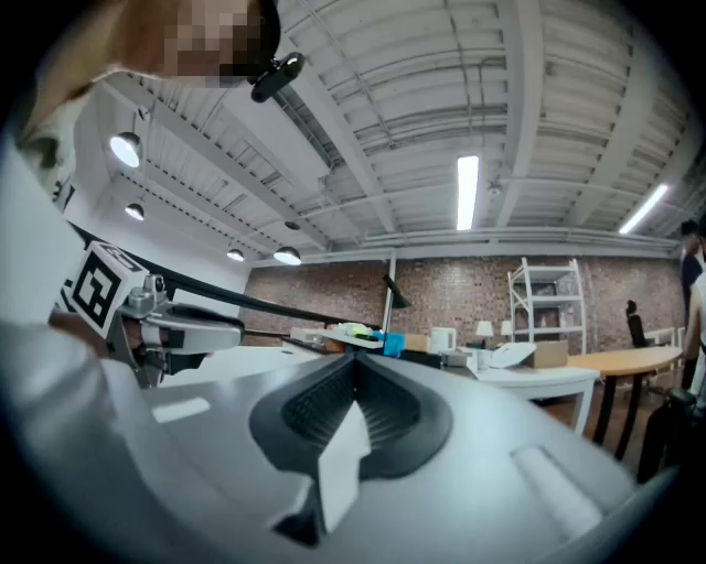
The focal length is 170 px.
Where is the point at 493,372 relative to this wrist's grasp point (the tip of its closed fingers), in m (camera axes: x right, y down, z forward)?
(0.648, 0.399, 0.464)

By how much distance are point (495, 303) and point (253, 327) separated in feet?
19.503

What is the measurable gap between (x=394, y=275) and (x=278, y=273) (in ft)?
12.115

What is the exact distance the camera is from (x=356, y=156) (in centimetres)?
170.5

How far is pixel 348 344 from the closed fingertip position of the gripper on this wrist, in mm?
872

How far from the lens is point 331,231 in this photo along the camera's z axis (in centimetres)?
386.0

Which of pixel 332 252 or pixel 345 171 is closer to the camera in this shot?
pixel 345 171

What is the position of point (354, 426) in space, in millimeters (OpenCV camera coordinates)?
(-1, 245, 213)

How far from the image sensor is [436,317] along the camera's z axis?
2652 millimetres

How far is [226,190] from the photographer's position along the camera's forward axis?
277.2 cm

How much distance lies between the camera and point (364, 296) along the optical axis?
3.424m

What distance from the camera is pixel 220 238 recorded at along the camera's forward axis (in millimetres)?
4423

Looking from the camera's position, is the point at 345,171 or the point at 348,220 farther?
the point at 348,220

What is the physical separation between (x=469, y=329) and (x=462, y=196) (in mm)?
2041

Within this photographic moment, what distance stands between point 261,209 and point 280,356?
379.5cm

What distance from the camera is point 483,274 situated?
2.477m

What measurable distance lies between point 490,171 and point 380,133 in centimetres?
153.0

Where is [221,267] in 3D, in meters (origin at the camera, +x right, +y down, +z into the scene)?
(-4.311, -0.270, 4.500)

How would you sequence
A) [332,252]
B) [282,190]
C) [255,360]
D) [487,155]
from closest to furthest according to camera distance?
[255,360] → [487,155] → [282,190] → [332,252]

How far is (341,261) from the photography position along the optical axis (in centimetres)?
402.5

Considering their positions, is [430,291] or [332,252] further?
[332,252]

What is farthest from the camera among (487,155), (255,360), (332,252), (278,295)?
(278,295)

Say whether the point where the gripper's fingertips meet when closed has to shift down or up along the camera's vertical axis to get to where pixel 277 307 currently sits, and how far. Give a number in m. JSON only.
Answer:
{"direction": "down", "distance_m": 0.187}

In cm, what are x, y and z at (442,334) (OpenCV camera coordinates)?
(69.4, 46.7, 118.6)

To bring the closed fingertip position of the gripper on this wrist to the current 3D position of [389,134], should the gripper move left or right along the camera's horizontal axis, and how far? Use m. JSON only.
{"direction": "right", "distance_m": 0.413}

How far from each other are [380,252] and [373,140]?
7.190ft

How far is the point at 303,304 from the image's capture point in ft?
13.437
